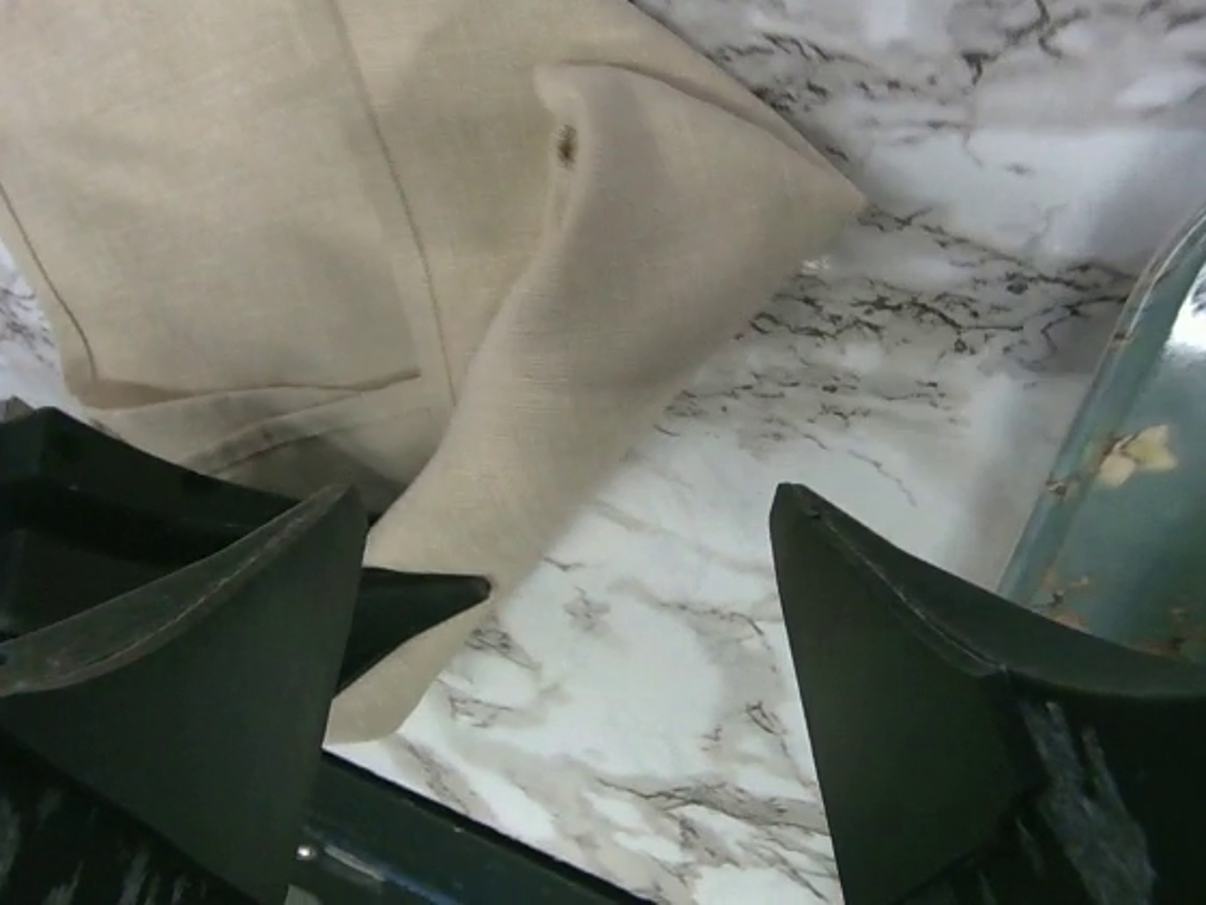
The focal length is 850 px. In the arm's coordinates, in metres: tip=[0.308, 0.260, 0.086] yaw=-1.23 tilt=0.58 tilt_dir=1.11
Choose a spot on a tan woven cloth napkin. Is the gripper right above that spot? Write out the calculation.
Tan woven cloth napkin: at (357, 190)
Where the gripper would land: (660, 391)
Gap right in the image ≈ -0.092 m
Gap up in the image ≈ 0.034 m
Image right, in the arm's axes = (cos(yaw), sin(yaw)) = (cos(-1.23), sin(-1.23)) = (0.334, -0.942)
Image up, in the arm's axes = (-sin(yaw), cos(yaw)) = (0.942, 0.334)
Move = gap right * image right + gap up * image up = -0.092 * (0.334, -0.942) + 0.034 * (0.942, 0.334) = (0.001, 0.098) m
Target = tip + move = (0.308, 0.260) + (0.001, 0.098) = (0.309, 0.358) m
Length of the move = sqrt(0.001^2 + 0.098^2) = 0.098 m
Lined up (within 0.02 m)? 0.098 >= 0.02, so no
